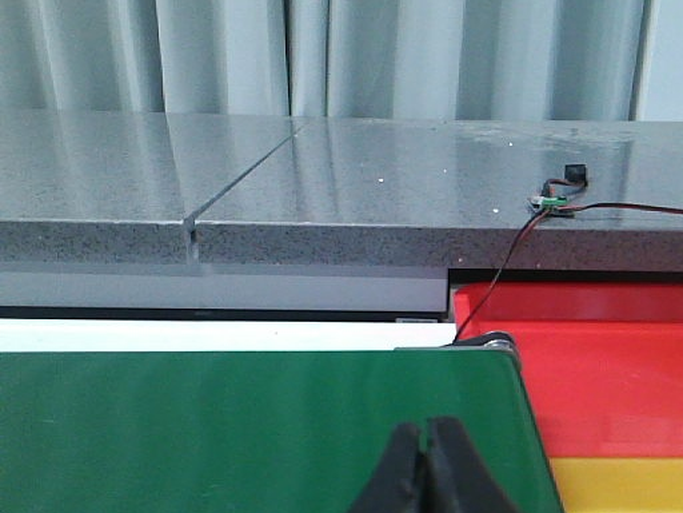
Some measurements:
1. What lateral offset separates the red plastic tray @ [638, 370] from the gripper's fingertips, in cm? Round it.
16 cm to the right
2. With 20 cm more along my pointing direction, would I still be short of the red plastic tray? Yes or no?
yes
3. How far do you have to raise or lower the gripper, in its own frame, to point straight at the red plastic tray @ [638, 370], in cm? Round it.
17 cm down
